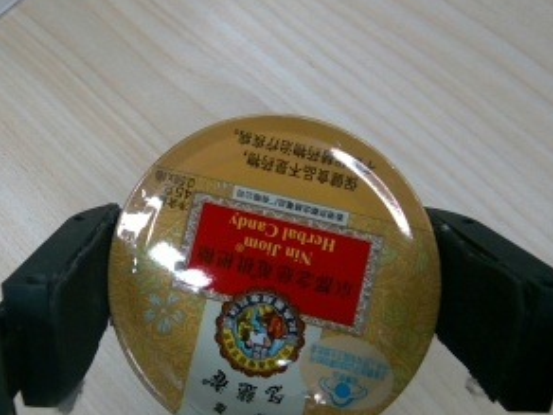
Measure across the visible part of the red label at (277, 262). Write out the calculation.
Actual size: about 3.2 cm
Edges: (193, 242), (362, 284)
Size in the image = sqrt((362 - 193)^2 + (284 - 242)^2) = 174 px
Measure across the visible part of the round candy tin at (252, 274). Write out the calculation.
Actual size: about 6.0 cm
Edges: (110, 274), (438, 274)
Size in the image = 438 - 110 = 328 px
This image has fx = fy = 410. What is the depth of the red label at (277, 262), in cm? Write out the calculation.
Depth = focal length * actual size / size in the image = 410 * 3.2 / 174 = 7.5 cm
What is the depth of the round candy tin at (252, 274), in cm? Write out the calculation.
Depth = focal length * actual size / size in the image = 410 * 6.0 / 328 = 7.5 cm
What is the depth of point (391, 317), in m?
0.074
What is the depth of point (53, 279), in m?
0.063
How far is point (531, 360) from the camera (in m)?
0.063
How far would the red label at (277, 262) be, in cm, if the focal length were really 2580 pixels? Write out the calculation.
Depth = focal length * actual size / size in the image = 2580 * 3.2 / 174 = 47.4 cm
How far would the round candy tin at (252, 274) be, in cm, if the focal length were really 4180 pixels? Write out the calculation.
Depth = focal length * actual size / size in the image = 4180 * 6.0 / 328 = 76.5 cm
